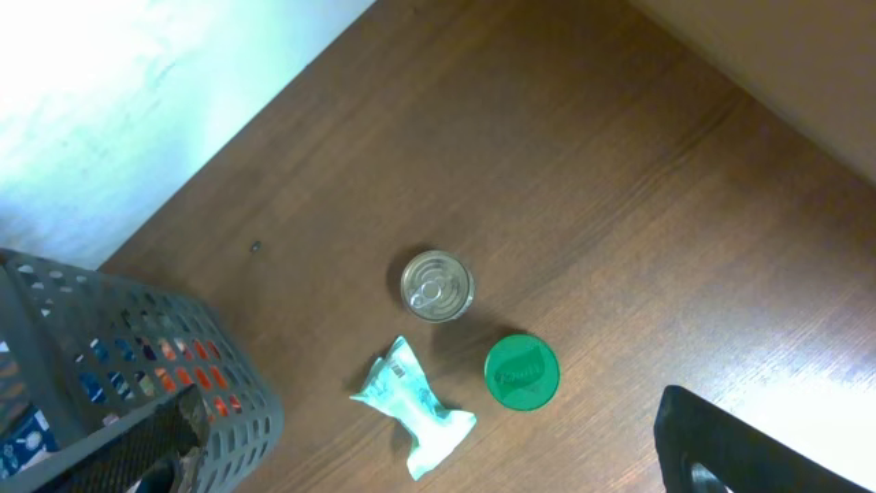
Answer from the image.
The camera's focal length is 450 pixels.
- How wide does the hand have to open to take the metal can at column 435, row 275? In metres, please. No need to be exact.
- Approximately 0.08 m.
- whats closer to the camera the metal can at column 435, row 275 or the green-lidded jar at column 522, row 369
- The green-lidded jar.
- need width of the green-lidded jar at column 522, row 369
In metres, please. No need to be exact.
- Approximately 0.06 m.
- Determine the distance from the green-lidded jar at column 522, row 369 to the metal can at column 435, row 275. In metres, please. No need to be exact.
- Approximately 0.14 m.
